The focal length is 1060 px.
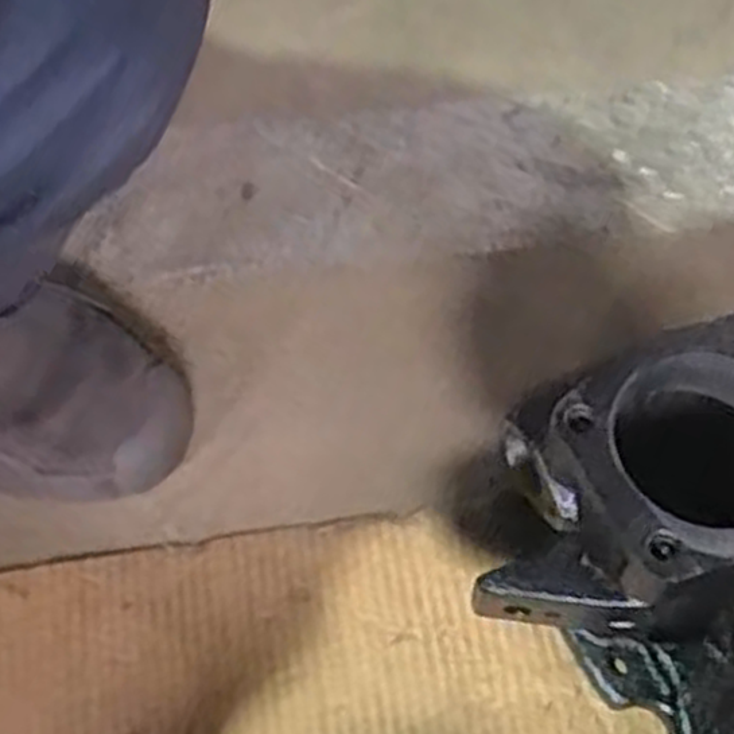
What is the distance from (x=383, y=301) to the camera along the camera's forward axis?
57.7 centimetres

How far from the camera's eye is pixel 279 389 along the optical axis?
552 mm

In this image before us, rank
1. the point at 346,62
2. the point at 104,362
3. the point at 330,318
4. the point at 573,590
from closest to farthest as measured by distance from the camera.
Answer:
1. the point at 573,590
2. the point at 104,362
3. the point at 330,318
4. the point at 346,62

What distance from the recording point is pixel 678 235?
0.569 m

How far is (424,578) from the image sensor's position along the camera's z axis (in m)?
0.490

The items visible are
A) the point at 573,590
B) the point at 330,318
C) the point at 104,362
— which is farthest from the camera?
the point at 330,318

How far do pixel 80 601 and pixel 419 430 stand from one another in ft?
0.592

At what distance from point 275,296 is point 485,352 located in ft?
0.384

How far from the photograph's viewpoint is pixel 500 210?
0.593m

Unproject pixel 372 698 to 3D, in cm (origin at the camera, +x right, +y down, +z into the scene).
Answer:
(0.2, 14.7, 46.7)

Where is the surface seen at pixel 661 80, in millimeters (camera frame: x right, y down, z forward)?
(170, -165, 609)

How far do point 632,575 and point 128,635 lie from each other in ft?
0.771

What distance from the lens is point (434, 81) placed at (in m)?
0.638

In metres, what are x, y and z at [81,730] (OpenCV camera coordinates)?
(-0.124, 0.158, 0.466)

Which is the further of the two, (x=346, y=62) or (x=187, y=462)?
(x=346, y=62)

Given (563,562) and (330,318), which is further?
(330,318)

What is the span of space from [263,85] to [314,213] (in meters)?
0.096

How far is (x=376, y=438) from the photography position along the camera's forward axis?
1.774 feet

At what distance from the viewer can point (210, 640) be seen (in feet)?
1.582

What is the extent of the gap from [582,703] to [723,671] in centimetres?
6.3

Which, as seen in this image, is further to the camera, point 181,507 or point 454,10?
point 454,10

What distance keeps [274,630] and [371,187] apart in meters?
0.253

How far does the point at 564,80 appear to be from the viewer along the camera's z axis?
0.633m
